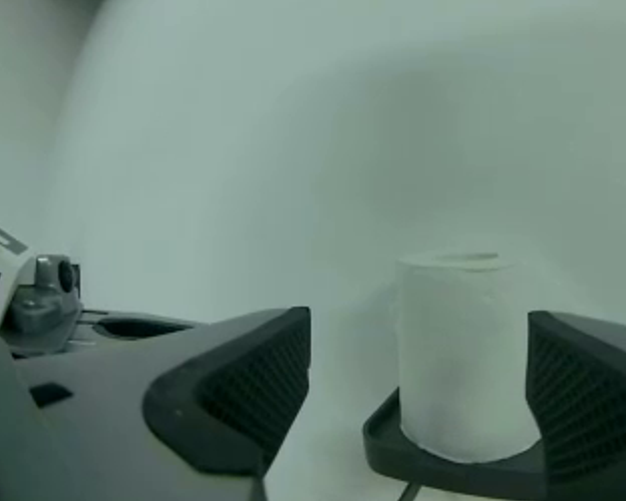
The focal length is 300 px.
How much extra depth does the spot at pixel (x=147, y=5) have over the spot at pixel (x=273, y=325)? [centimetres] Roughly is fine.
69 centimetres
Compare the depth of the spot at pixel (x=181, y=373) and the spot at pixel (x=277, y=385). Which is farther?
The spot at pixel (x=277, y=385)
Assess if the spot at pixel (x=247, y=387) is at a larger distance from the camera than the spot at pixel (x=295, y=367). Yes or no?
No
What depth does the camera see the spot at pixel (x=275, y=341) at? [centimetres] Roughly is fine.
8 centimetres
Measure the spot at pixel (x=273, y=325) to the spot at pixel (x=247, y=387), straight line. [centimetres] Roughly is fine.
2 centimetres
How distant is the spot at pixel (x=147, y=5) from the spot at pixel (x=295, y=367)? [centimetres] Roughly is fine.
118 centimetres
